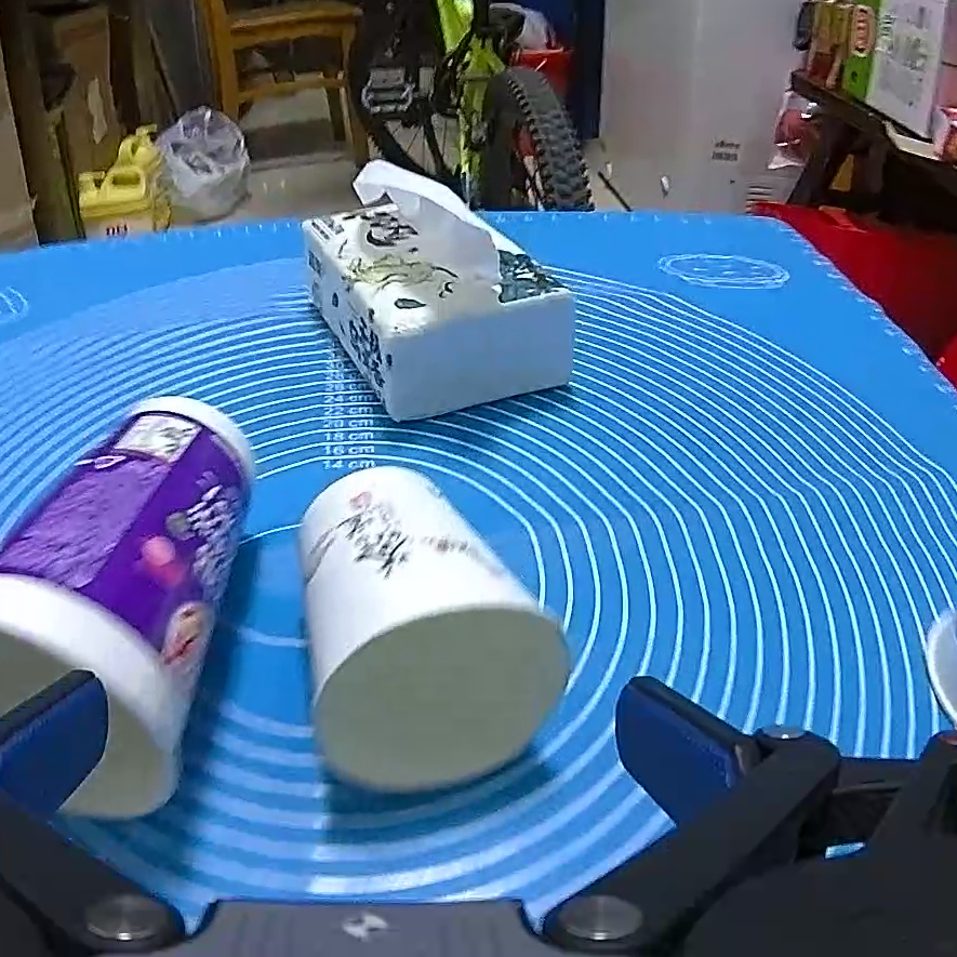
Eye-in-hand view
Input: Planning a pinch grasp on the white printed cup seen at (440,668): how wide is it?
a. 6.1 cm
b. 3.4 cm
c. 1.9 cm
d. 1.1 cm
Output: a
Input: In terms of depth, which comes first from the camera: the tissue box seen at (440,341) or the bicycle?
a. the bicycle
b. the tissue box
Output: b
Input: The white printed cup seen at (440,668): how long?
a. 1.9 cm
b. 4.2 cm
c. 0.9 cm
d. 9.0 cm
Output: d
